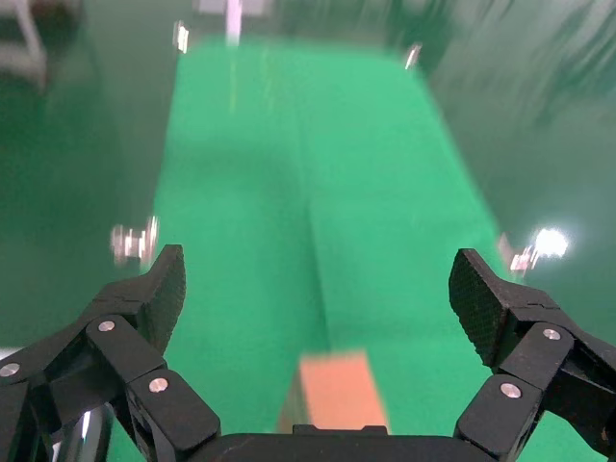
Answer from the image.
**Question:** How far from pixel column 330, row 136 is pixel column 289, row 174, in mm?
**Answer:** It comes to 148mm.

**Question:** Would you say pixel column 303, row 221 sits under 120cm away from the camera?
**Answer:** yes

